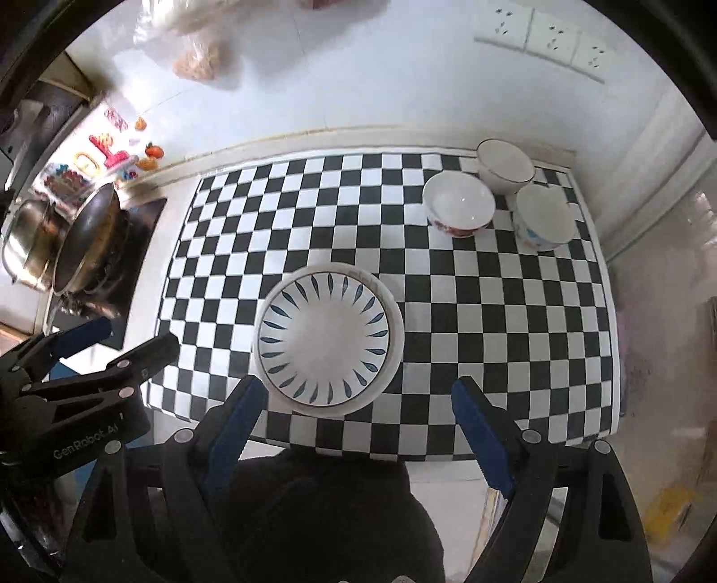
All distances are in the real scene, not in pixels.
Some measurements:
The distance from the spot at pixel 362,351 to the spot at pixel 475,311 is 6.4 in.
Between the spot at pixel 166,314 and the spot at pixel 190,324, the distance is 2.7 in.
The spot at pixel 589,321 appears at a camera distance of 12.7 in.
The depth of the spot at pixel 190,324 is 15.7 in.
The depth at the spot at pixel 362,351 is 13.2 in.
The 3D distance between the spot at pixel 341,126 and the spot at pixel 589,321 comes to 21.1 in.
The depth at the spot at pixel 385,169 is 17.3 in.
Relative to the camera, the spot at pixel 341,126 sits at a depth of 16.7 in.
